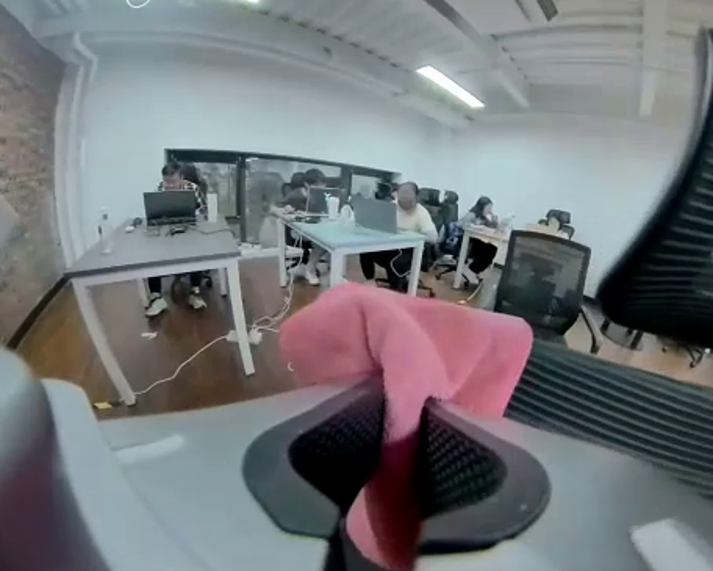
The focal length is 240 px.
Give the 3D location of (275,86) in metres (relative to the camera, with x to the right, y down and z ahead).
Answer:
(-1.136, -2.453, 2.406)

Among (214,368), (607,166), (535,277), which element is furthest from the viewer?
(607,166)

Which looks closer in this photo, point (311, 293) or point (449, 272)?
point (311, 293)

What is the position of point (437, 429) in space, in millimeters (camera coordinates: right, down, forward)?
(30, 58, 83)

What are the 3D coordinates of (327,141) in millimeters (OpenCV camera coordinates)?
(-481, -2050, 3080)

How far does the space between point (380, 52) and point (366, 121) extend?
1.042 m

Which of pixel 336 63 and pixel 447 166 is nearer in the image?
pixel 336 63

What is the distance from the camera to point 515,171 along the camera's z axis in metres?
2.814

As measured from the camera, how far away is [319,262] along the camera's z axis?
2.752 m

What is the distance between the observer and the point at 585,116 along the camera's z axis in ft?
5.722

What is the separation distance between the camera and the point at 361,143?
3320 mm

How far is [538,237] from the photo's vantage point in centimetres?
105.5

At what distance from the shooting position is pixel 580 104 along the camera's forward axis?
5.613 ft

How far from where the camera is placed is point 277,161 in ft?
9.794

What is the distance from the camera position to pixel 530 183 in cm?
265.3

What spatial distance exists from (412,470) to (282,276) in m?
2.526

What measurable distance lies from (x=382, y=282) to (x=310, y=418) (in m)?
2.469

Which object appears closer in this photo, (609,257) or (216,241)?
(216,241)

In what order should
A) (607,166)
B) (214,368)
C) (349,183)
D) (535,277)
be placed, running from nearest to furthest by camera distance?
(535,277) < (214,368) < (607,166) < (349,183)

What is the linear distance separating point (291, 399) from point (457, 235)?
297.6 cm

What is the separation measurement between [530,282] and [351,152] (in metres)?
3.212

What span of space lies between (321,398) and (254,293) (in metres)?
2.417

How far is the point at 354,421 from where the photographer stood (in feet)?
0.271
